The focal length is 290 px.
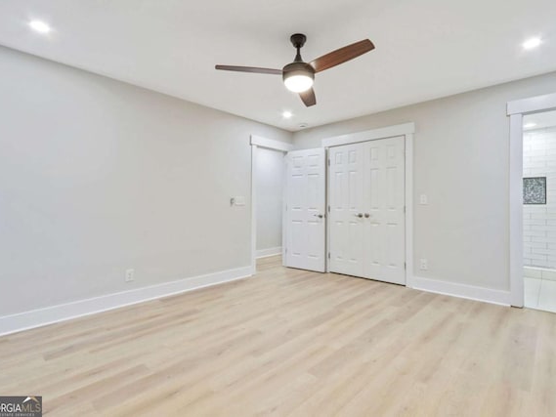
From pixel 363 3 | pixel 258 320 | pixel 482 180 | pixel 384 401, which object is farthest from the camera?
pixel 482 180

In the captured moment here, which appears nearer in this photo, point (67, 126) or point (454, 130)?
point (67, 126)

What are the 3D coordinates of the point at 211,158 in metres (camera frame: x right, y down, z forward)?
(-0.93, -0.70, 4.22)

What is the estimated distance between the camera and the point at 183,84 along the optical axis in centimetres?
342

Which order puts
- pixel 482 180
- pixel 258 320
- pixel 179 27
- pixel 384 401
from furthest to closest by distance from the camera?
pixel 482 180, pixel 258 320, pixel 179 27, pixel 384 401

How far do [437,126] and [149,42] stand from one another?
3.40 meters

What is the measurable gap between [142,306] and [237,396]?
81.2 inches

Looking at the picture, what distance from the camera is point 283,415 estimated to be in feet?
5.16

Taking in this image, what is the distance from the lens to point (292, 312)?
3.09m

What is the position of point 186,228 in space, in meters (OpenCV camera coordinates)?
(-1.20, 0.26, 3.94)

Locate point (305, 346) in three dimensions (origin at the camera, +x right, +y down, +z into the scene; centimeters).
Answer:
(22, 110, 234)

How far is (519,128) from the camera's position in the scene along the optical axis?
3.12 meters

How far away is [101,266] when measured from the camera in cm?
323

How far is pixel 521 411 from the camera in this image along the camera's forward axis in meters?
1.54

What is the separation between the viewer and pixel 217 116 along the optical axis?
14.1 ft

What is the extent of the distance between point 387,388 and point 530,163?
4.80 meters

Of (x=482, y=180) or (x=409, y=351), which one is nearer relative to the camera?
(x=409, y=351)

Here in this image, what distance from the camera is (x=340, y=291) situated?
3.80m

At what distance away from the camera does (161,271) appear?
3699 millimetres

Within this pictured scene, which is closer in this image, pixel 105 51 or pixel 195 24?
pixel 195 24

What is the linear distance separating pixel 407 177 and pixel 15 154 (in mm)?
4313

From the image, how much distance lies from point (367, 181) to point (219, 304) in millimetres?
2720

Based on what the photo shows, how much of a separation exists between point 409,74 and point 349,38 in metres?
1.02
